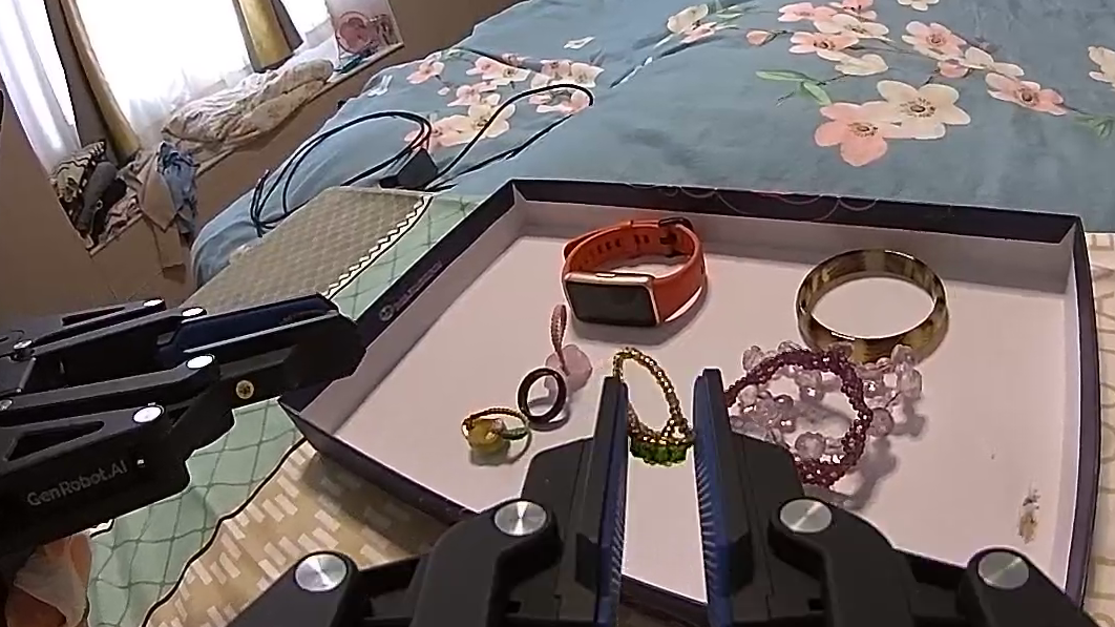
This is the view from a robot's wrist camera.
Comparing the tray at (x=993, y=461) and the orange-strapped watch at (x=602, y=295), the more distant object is the orange-strapped watch.
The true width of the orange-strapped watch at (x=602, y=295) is 62 mm.
